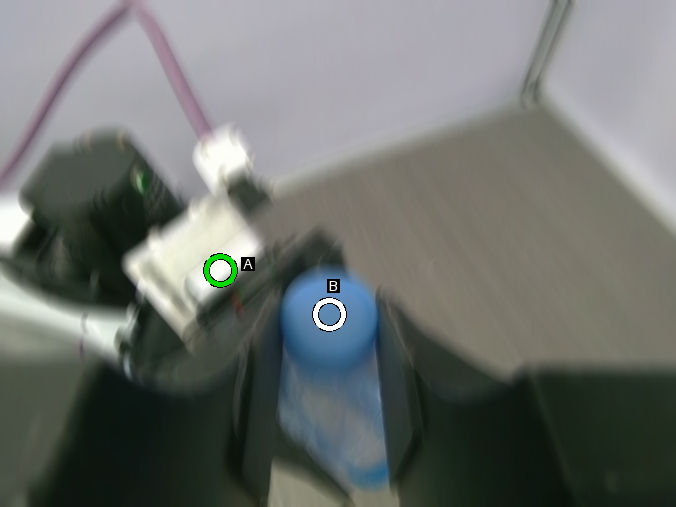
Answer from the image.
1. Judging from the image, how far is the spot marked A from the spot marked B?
About 5.3 centimeters
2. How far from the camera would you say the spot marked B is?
About 12.9 centimeters
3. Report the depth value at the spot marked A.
About 15.9 centimeters
